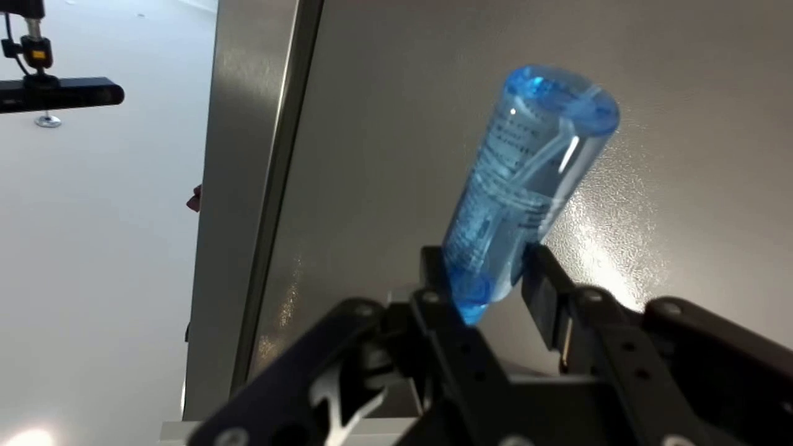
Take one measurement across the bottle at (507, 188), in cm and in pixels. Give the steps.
True span ≈ 3.1 cm
Edge pixels: (472, 166), (555, 219)
Apparent span = √((555 − 472)² + (219 − 166)²) = 98 px
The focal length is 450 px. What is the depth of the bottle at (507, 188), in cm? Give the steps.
Depth = focal length × true span / apparent span = 450 × 3.1 / 98 = 14.2 cm
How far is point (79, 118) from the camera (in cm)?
254.5
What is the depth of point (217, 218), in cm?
48.1
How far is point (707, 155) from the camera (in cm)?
40.3
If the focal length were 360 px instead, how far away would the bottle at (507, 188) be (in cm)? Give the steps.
Depth = focal length × true span / apparent span = 360 × 3.1 / 98 = 11.4 cm
